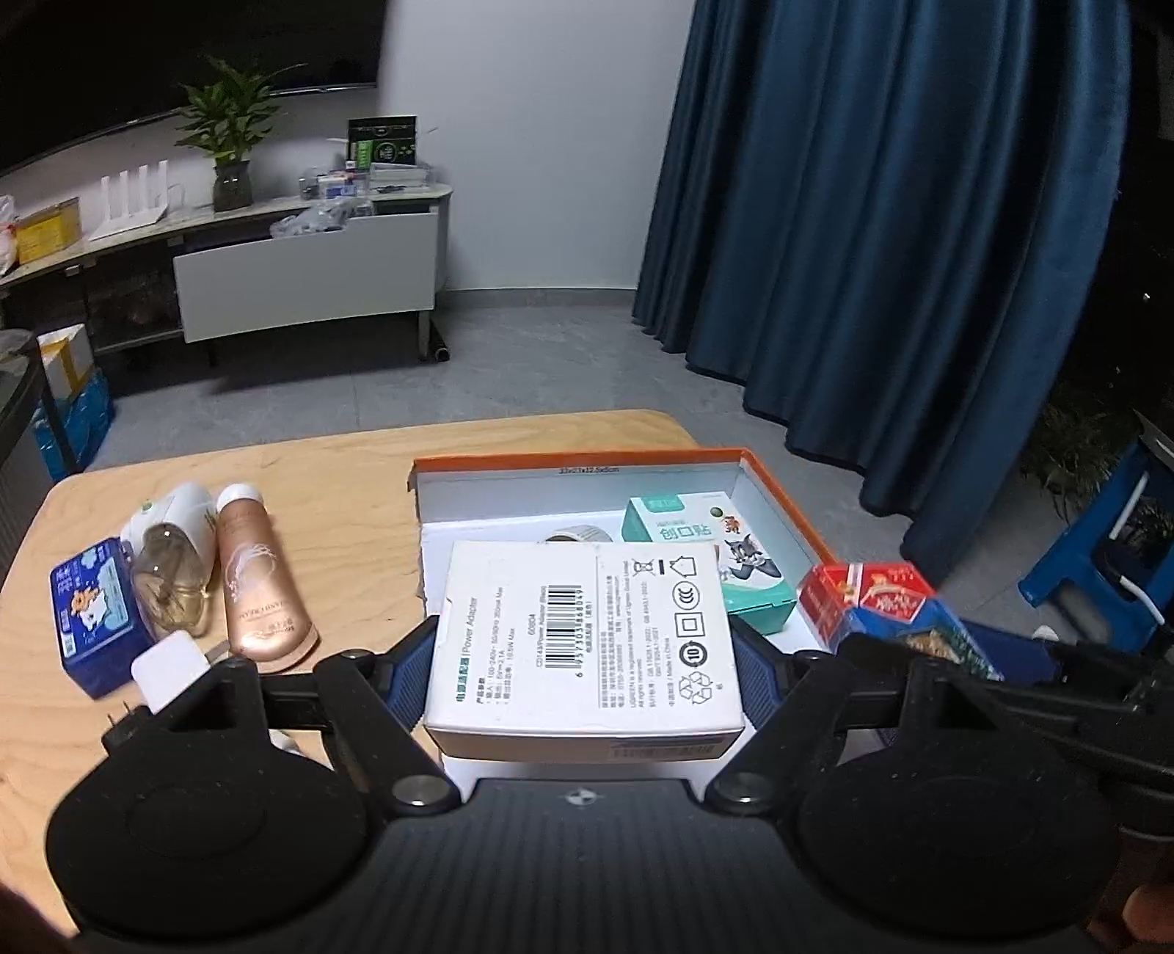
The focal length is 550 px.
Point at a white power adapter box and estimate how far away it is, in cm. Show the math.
Pixel: (569, 650)
Edges: (434, 651), (732, 654)
Size in the image = √((732 − 434)² + (654 − 651)²) = 298 px
Actual size ≈ 7.3 cm
Depth = focal length × actual size / size in the image = 550 × 7.3 / 298 = 13.5 cm
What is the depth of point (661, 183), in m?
1.472
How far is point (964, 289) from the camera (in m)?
0.785
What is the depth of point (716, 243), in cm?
133.9
